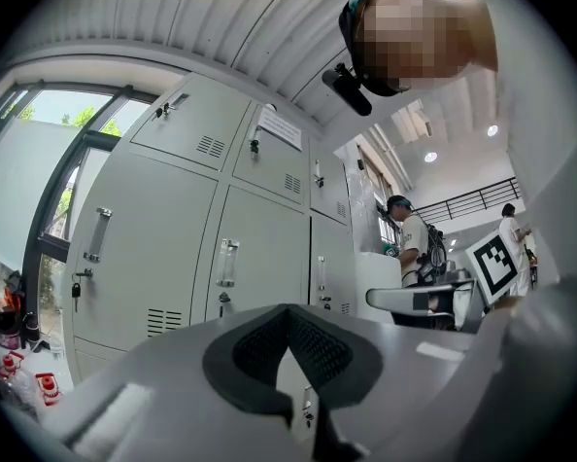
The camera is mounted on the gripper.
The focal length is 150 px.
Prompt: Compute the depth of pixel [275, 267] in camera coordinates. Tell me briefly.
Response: 0.387 m from the camera.

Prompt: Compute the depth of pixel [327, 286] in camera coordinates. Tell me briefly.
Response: 0.491 m from the camera.

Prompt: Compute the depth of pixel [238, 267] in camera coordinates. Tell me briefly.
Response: 0.329 m from the camera.

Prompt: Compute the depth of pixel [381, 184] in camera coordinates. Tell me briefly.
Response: 5.125 m from the camera.

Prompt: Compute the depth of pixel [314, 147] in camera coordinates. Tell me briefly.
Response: 0.670 m from the camera.

